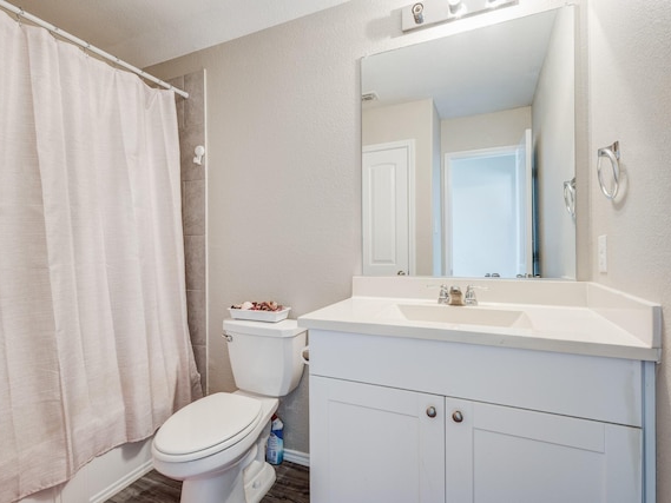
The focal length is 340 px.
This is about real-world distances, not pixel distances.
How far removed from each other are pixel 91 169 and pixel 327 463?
1.55 metres

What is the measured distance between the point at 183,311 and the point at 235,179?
0.80m

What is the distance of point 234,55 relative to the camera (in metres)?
1.95

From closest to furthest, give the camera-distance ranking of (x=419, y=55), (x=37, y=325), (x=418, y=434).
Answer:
(x=418, y=434) < (x=37, y=325) < (x=419, y=55)

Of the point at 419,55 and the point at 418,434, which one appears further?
the point at 419,55

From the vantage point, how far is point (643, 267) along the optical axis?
2.88 feet

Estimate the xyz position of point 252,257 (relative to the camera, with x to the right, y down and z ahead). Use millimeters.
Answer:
(-465, 32, 1912)

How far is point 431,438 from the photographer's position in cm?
101

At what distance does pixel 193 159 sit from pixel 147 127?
29cm

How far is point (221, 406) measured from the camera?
4.76ft

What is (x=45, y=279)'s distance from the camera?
1292 millimetres

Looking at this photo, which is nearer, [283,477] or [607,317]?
[607,317]

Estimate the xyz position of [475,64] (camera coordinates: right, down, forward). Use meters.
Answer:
(0.60, -0.81, 1.51)

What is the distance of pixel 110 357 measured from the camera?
150 centimetres

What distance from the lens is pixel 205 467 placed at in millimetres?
1165

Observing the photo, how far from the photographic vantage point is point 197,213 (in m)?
2.04

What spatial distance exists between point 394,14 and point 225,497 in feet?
7.16

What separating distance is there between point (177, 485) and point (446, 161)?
6.51ft

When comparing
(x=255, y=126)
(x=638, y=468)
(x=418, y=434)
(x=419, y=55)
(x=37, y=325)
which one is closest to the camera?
(x=638, y=468)

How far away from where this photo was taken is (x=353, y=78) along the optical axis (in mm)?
1672

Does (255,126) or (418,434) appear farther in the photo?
(255,126)

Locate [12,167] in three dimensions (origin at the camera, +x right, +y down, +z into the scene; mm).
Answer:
(-1201, -311, 1237)

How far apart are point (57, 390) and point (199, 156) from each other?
52.9 inches
